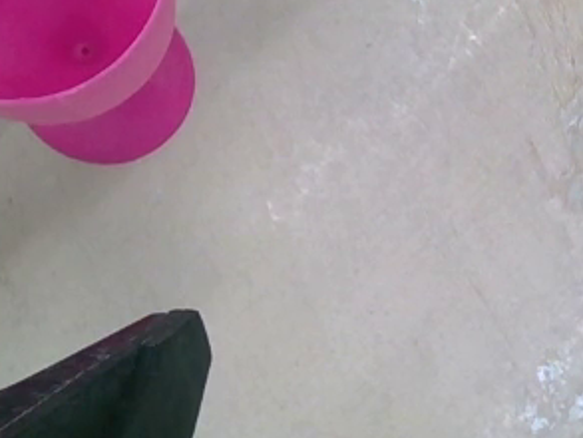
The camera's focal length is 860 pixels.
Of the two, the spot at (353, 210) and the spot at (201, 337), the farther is the spot at (353, 210).
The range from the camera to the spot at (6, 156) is forty centimetres.
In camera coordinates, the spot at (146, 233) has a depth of forty centimetres.
